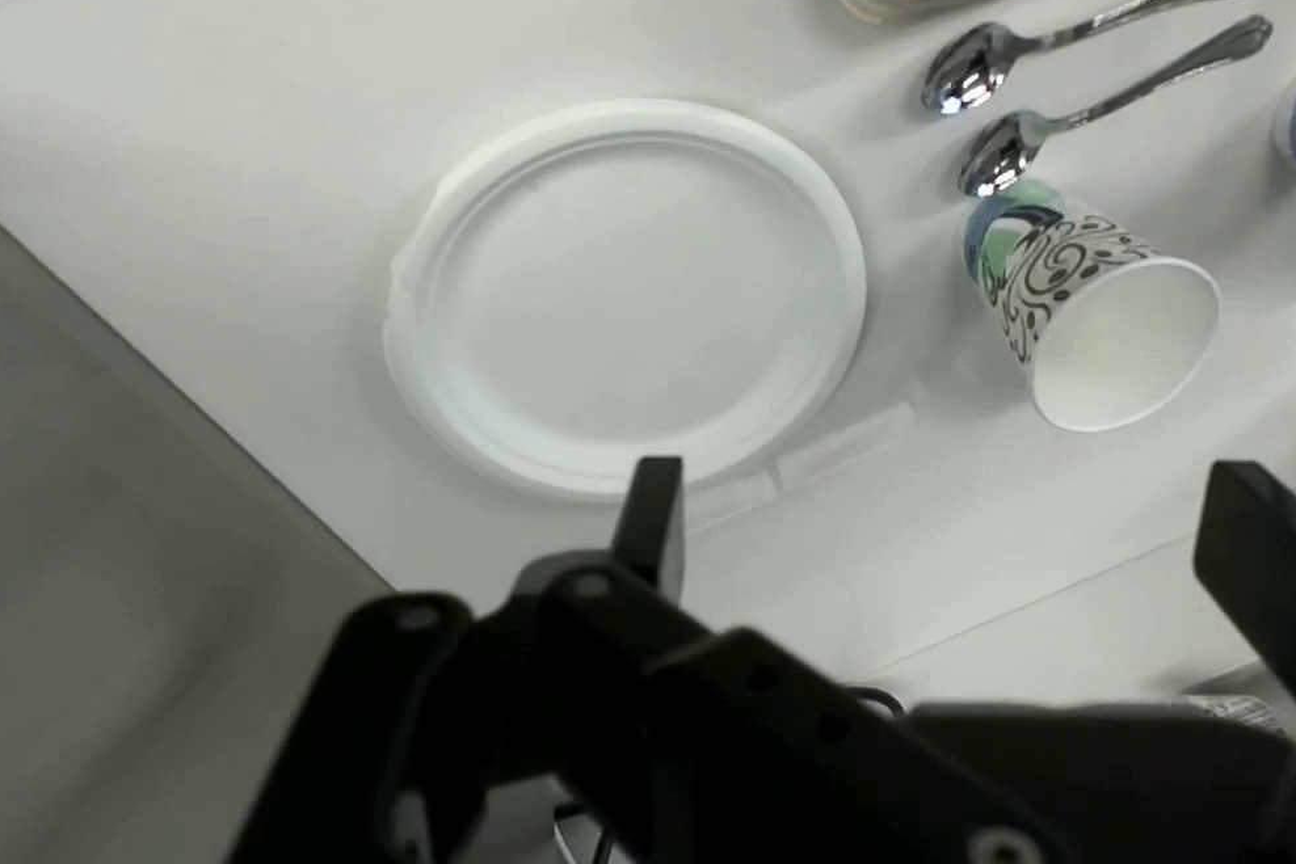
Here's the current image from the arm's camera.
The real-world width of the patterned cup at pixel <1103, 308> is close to 0.08 m.
